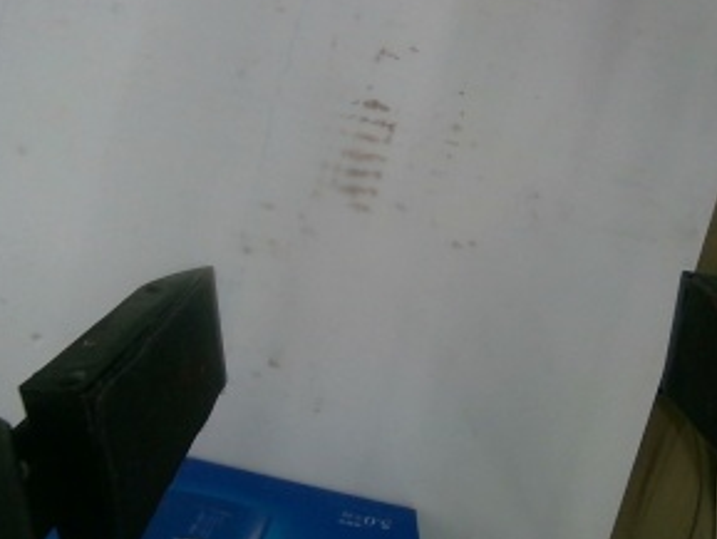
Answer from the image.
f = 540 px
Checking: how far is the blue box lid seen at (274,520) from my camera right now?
Its depth is about 11.6 in.
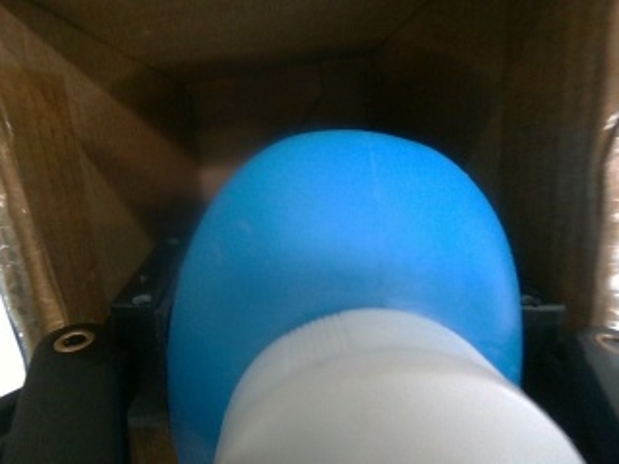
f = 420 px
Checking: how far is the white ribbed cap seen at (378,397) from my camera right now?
Its depth is about 1.9 in.
